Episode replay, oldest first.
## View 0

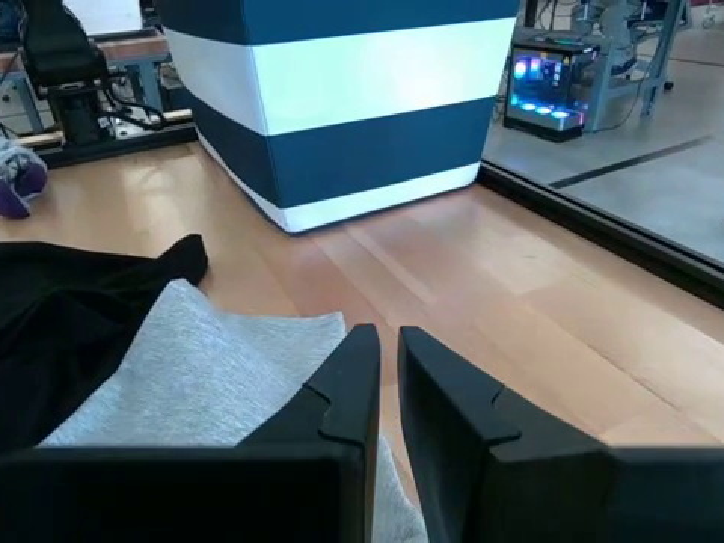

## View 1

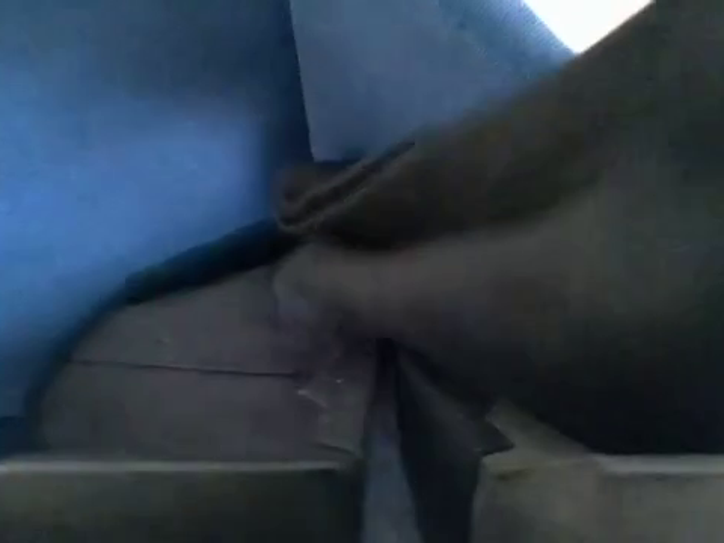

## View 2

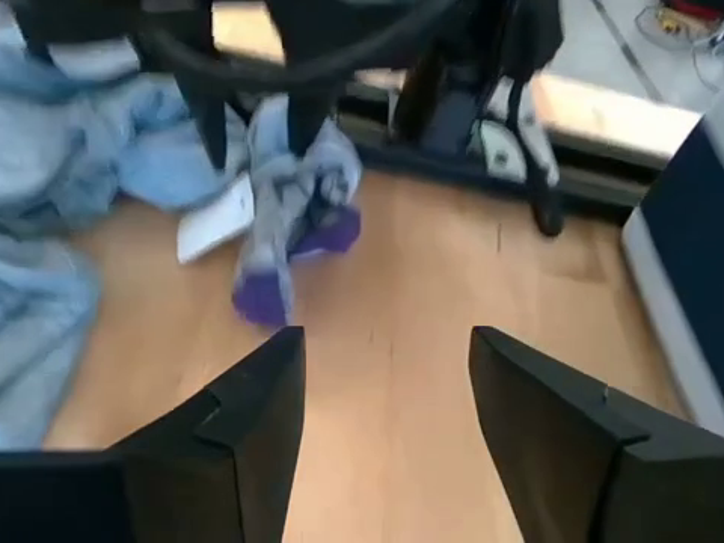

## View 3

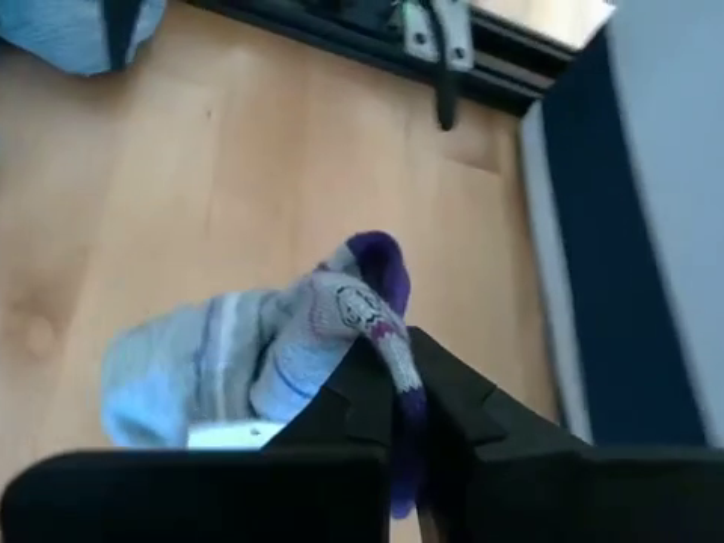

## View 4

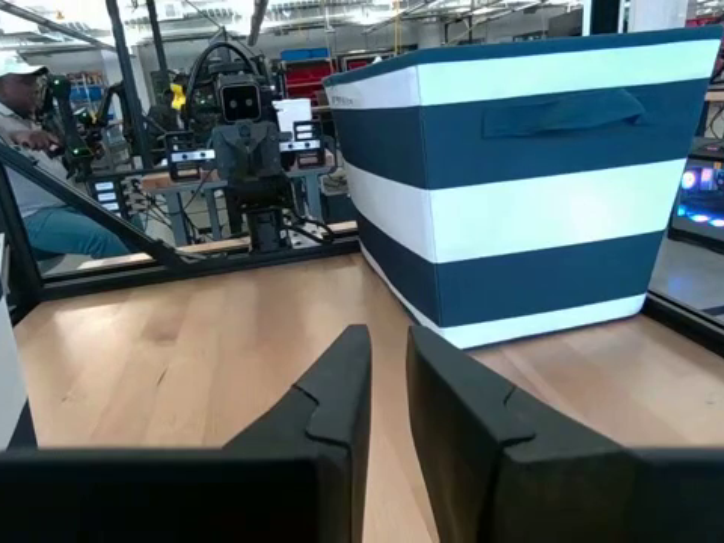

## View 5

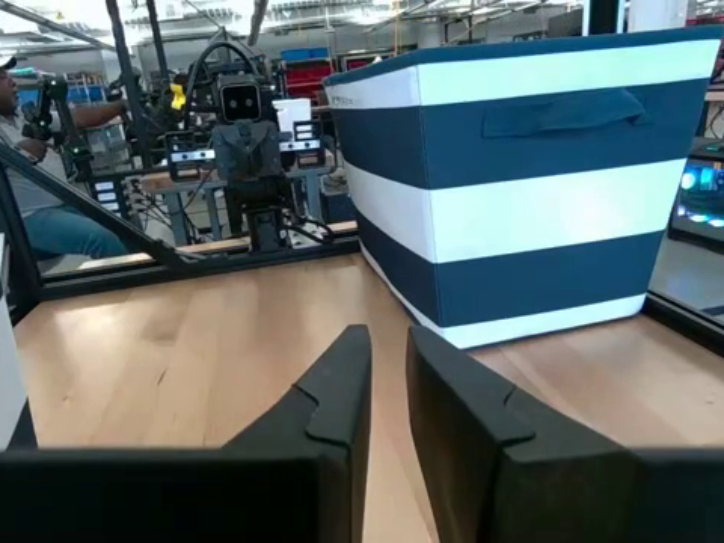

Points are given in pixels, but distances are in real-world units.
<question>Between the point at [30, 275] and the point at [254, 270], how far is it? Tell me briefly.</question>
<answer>That's roughly 325 mm.</answer>
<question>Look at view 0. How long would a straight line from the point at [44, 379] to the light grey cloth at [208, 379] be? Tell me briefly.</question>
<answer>About 85 mm, straight-line.</answer>
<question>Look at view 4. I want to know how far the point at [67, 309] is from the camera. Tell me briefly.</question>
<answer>That's 672 mm.</answer>
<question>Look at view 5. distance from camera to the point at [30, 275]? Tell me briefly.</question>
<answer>693 mm, roughly.</answer>
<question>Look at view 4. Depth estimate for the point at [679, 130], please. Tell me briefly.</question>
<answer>Maybe 425 mm.</answer>
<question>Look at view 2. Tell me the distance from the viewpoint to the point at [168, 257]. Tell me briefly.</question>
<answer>Its depth is about 266 mm.</answer>
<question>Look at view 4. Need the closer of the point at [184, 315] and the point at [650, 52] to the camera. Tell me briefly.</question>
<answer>It looks like the point at [650, 52] is nearer.</answer>
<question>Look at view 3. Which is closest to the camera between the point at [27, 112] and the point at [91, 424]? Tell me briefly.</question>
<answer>The point at [91, 424], by the look of it.</answer>
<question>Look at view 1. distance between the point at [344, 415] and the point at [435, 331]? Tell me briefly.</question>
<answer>Around 33 mm, point to point.</answer>
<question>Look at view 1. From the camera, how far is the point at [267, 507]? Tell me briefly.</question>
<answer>35 mm or so.</answer>
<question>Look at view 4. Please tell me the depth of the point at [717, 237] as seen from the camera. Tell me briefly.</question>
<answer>About 3137 mm from the camera.</answer>
